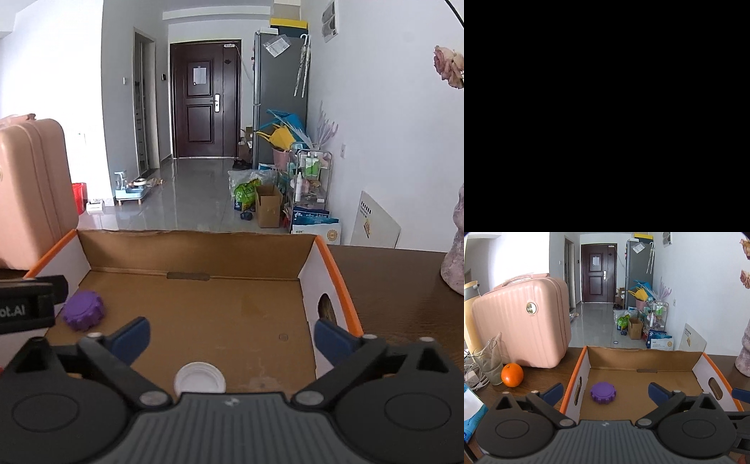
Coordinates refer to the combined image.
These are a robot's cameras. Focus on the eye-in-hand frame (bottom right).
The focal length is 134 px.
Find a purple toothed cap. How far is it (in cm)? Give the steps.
Location: (603, 393)
Endpoints: (590, 392), (616, 392)
Apparent span = 616 - 590 = 26 px
True span ≈ 5.3 cm
Distance = focal length · true span / apparent span = 134 · 5.3 / 26 = 27.3 cm
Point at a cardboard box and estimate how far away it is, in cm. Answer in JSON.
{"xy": [643, 360], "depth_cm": 33.1}
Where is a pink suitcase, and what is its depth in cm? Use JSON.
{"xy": [523, 321], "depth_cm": 25.4}
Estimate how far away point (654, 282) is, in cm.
229.0
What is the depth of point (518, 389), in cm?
27.2
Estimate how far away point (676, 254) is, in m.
1.20
